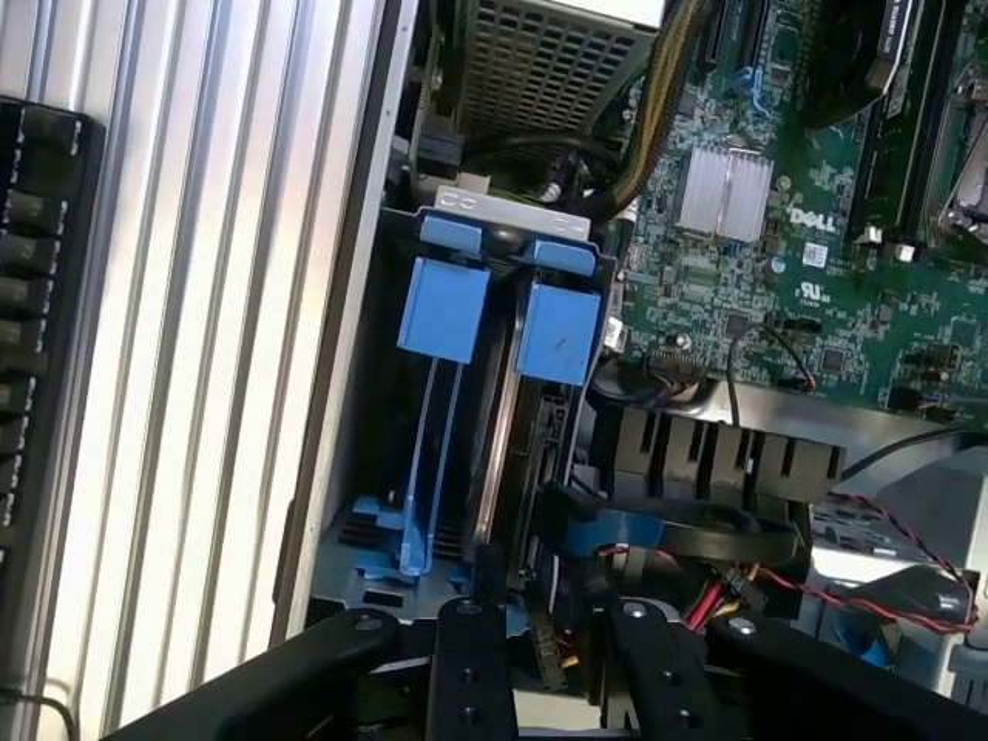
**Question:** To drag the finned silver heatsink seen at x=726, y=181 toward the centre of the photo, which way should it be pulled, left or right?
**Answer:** left

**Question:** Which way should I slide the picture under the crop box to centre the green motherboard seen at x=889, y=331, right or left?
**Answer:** left

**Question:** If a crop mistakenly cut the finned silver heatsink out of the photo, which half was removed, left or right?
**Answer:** right

